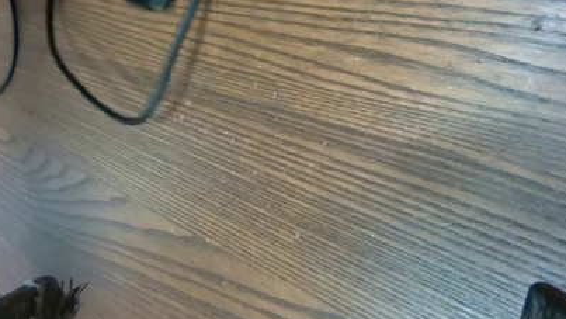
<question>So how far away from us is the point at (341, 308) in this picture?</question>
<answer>Around 0.22 m</answer>
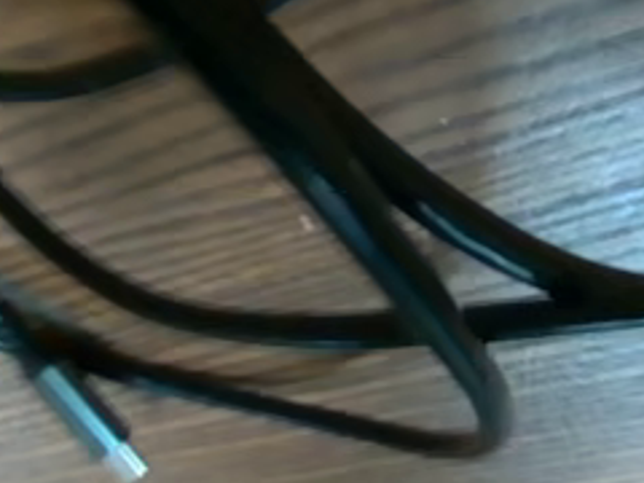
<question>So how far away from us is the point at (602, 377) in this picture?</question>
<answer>Around 0.16 m</answer>
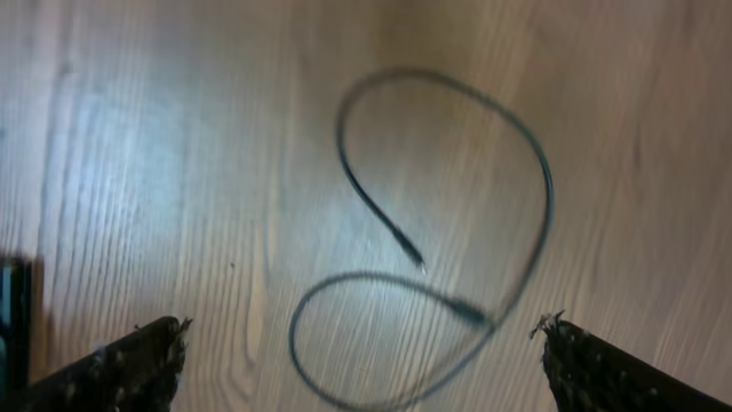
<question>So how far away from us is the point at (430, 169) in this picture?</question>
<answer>Around 0.31 m</answer>
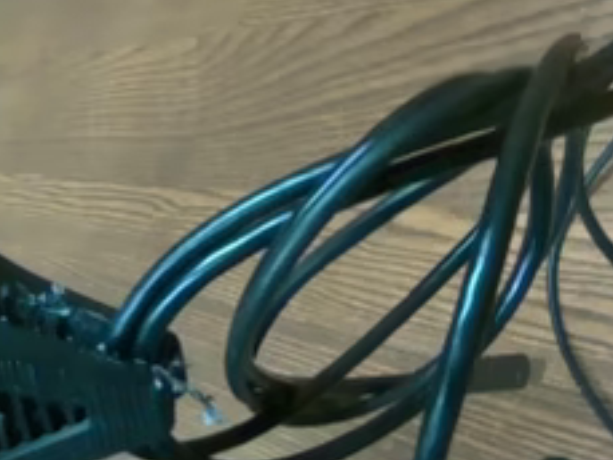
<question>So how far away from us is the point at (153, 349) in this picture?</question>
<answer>Around 0.17 m</answer>
